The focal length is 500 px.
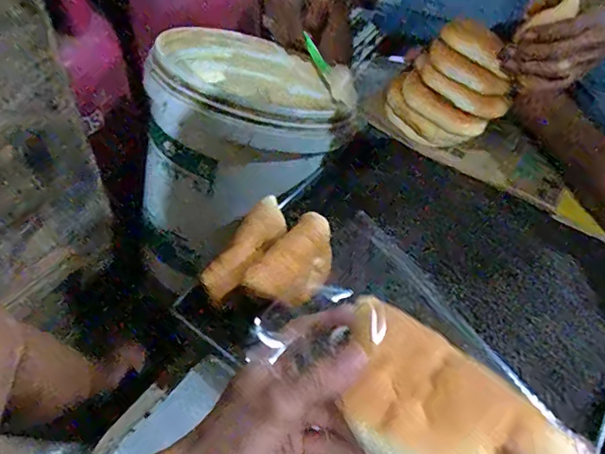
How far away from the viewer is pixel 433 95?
716 mm

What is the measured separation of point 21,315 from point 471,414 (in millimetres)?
469

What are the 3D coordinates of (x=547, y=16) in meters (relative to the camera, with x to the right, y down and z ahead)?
(0.270, -0.232, 0.547)

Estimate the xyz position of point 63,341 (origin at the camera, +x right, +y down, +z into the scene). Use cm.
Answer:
(-27.6, 13.2, 57.2)

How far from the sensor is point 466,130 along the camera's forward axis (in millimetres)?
729

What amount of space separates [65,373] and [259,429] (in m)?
0.405

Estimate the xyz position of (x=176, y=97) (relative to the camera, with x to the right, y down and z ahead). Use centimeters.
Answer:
(-16.7, -17.2, 66.0)

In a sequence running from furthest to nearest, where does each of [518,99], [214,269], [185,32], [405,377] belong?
[185,32] > [518,99] > [214,269] > [405,377]

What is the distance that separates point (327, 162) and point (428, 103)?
171 millimetres

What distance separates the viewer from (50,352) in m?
0.563

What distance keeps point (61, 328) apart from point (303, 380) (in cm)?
40.5

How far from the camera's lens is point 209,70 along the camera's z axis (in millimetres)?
866

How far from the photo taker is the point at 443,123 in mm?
731

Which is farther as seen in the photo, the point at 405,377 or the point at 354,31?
the point at 354,31

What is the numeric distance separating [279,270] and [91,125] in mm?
361

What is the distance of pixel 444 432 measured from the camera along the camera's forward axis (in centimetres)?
25.1

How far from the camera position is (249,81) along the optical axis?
0.892 m

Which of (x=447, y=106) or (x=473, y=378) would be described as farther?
(x=447, y=106)

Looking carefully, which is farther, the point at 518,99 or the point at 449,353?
the point at 518,99

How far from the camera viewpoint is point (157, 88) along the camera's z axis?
675mm

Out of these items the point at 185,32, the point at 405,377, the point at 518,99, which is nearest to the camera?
the point at 405,377

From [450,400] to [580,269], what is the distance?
53.6 centimetres

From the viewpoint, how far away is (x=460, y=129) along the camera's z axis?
73.1cm
